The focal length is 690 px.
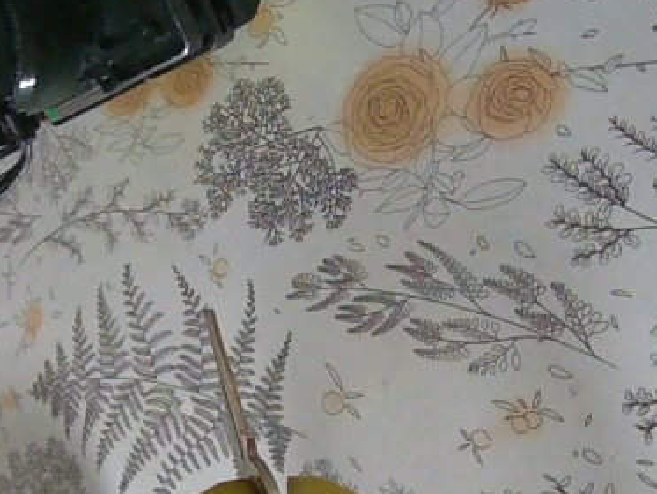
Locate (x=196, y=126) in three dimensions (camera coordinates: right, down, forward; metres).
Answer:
(-0.058, -0.052, 0.296)

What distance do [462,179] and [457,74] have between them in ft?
0.118

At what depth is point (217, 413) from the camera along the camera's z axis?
0.263 meters

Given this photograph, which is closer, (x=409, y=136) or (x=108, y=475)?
(x=409, y=136)

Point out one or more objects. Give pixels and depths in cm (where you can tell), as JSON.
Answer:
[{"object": "key", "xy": [229, 390]}, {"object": "tablecloth", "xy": [538, 277], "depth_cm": 20.9}]

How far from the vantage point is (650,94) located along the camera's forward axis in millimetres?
201

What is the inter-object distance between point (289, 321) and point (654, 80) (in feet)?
0.454

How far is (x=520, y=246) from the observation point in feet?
0.699

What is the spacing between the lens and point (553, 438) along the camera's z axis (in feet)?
0.652

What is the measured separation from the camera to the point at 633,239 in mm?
197

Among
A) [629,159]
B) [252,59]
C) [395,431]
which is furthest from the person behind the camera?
[252,59]

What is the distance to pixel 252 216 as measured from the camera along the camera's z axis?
270mm

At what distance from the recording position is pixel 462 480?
0.689ft

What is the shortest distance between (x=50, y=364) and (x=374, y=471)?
0.591ft

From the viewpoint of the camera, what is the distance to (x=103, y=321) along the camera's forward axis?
30.7cm

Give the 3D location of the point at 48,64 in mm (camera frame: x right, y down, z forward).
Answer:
(-75, -49, 177)

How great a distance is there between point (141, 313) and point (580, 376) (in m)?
0.180

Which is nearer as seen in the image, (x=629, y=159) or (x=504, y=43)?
(x=629, y=159)
